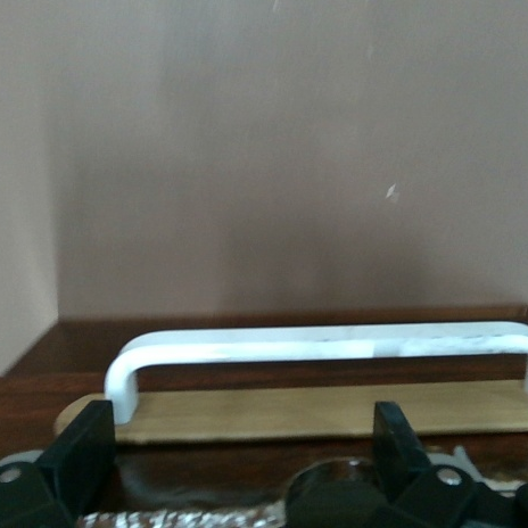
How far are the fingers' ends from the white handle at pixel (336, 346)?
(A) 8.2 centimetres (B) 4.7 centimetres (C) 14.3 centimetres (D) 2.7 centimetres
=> (B)
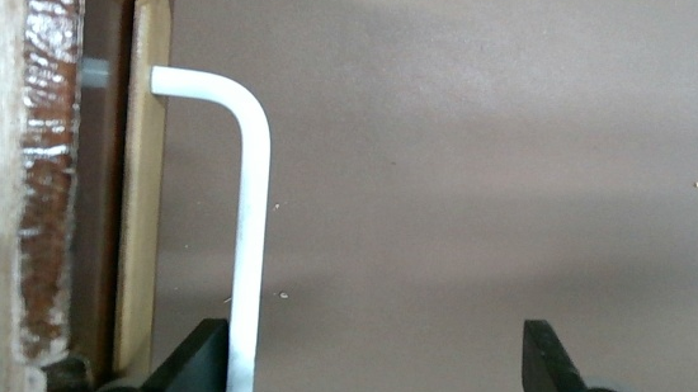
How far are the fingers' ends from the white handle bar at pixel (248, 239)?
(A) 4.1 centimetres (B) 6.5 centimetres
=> (B)
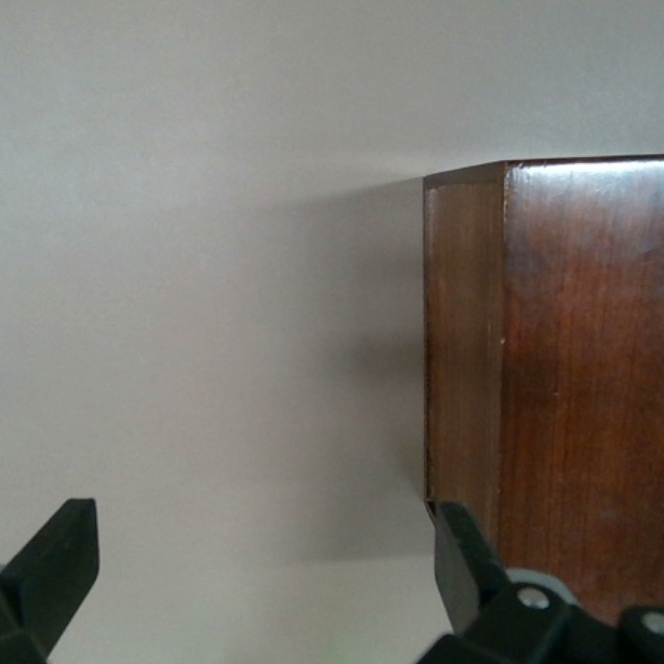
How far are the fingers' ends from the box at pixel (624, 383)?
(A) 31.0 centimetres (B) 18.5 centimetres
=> (A)
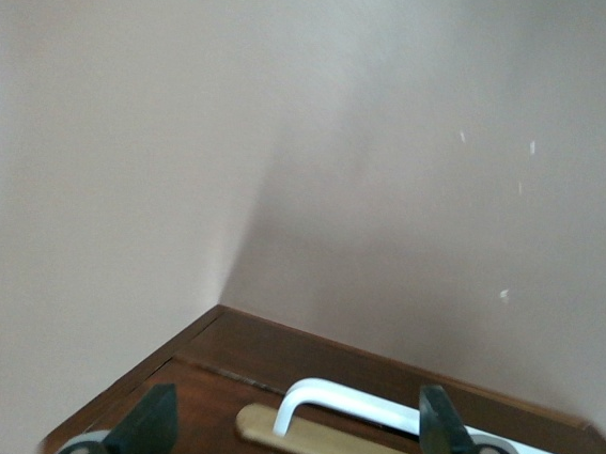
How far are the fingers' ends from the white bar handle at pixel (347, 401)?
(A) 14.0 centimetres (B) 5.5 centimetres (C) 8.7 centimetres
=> (B)
